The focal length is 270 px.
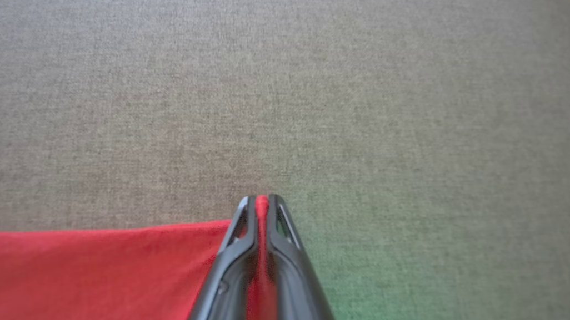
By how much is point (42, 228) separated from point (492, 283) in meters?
0.17

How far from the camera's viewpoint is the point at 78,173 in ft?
0.33

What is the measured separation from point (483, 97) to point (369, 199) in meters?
0.07

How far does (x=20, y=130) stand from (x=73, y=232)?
5.5cm

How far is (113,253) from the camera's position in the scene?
0.09 meters

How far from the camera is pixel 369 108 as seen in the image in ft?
0.40

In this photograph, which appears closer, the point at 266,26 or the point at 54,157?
the point at 54,157

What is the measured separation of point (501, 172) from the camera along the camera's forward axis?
117 millimetres

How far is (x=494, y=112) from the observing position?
12.7 cm

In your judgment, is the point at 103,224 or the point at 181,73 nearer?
the point at 103,224

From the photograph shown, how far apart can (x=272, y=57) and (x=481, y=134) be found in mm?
95

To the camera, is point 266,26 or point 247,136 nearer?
point 247,136

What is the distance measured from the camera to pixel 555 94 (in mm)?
134

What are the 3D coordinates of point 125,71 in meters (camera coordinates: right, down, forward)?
(-0.072, -0.040, 0.120)

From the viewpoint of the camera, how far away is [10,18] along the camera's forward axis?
130 millimetres

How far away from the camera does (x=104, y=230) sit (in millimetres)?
93

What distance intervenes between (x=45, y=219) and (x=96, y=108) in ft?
0.16

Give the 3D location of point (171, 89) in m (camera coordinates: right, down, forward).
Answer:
(-0.049, -0.031, 0.118)

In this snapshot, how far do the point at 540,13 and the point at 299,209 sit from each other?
16.8 cm

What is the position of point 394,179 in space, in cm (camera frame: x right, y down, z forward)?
(4.2, 0.8, 11.1)

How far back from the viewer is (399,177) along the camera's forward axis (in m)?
0.11
